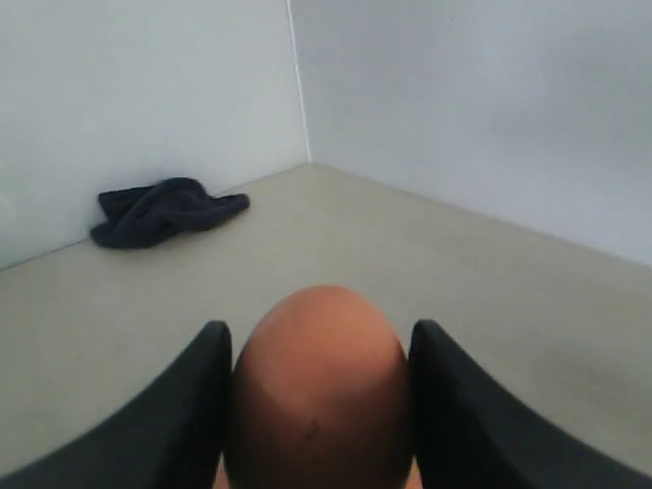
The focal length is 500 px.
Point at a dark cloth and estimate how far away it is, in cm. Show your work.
Location: (164, 211)
Opposite edges: (92, 227), (246, 194)
Apparent span = sqrt((246 - 92)^2 + (227 - 194)^2) = 157 px
True span ≈ 21.0 cm
Depth = focal length * true span / apparent span = 500 * 21.0 / 157 = 66.9 cm
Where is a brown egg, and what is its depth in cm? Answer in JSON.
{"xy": [318, 391], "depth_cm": 9.2}
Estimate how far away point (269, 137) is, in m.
0.818
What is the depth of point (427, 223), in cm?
61.3
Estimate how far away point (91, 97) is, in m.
0.631
